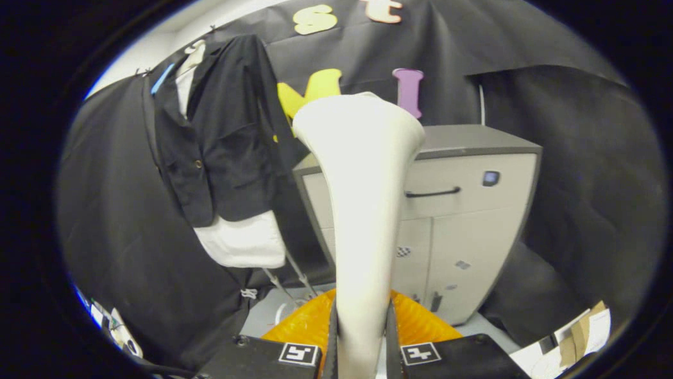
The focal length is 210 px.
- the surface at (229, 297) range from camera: 31 in.
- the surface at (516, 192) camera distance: 10 in.
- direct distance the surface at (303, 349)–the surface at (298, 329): 1 in.
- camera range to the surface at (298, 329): 3 in.
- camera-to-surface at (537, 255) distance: 13 in.
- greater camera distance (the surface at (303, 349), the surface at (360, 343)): The surface at (360, 343).
